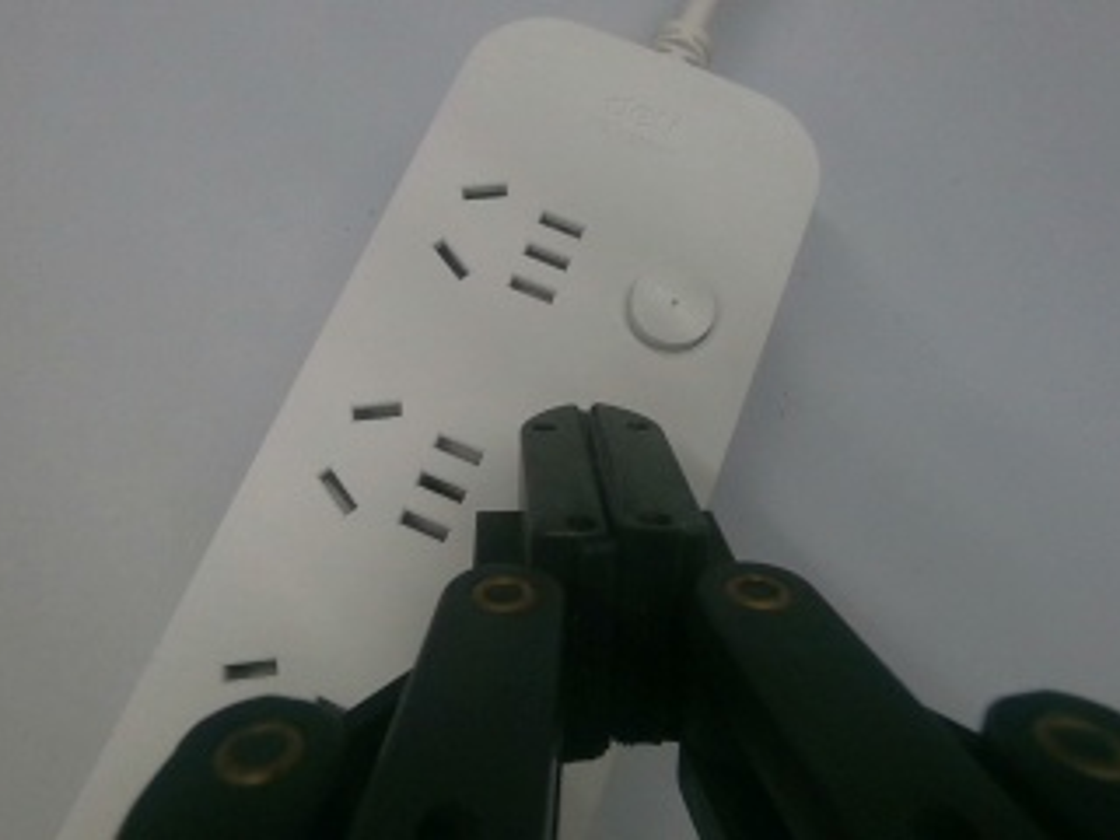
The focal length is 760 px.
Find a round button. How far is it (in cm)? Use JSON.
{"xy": [673, 309], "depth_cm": 12.3}
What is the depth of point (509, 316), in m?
0.123
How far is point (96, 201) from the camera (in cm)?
15.9
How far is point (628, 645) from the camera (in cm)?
7.5
